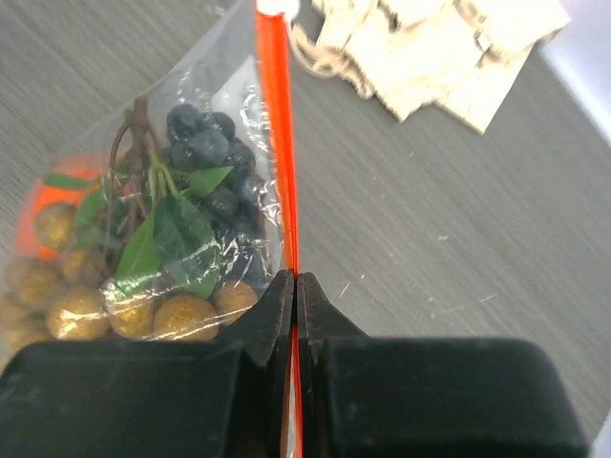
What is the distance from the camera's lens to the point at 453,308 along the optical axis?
425 mm

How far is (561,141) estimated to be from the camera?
0.505 m

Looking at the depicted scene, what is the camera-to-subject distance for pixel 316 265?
0.380m

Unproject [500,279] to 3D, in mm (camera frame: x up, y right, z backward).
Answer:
(-55, 242, -450)

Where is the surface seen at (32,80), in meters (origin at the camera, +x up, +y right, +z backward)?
(0.131, -0.230, -0.319)

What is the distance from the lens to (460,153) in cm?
45.0

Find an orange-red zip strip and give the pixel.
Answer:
[276, 143]

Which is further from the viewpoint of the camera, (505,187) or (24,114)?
(505,187)

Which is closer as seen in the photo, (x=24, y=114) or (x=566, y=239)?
(x=24, y=114)

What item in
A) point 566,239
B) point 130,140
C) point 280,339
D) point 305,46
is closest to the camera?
point 280,339

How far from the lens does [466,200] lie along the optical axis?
446mm

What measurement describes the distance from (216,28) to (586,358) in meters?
0.594

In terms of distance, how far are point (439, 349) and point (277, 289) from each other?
0.086 m

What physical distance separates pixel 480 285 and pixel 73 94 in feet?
1.528

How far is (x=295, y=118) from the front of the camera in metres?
0.390

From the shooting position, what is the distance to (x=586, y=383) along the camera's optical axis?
1.558ft

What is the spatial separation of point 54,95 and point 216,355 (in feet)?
1.242

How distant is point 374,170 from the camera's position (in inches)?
16.23
